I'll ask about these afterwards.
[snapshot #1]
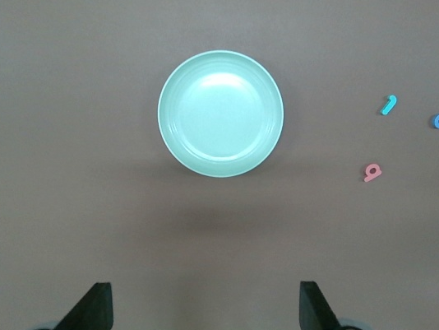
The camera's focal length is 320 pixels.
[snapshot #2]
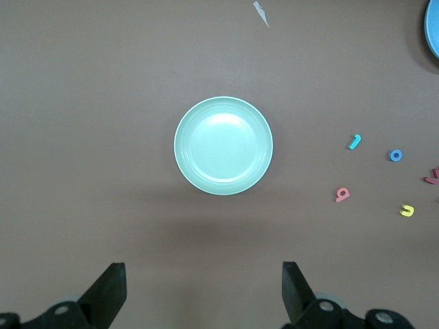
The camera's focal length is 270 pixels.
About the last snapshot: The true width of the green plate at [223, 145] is 19.9 centimeters.
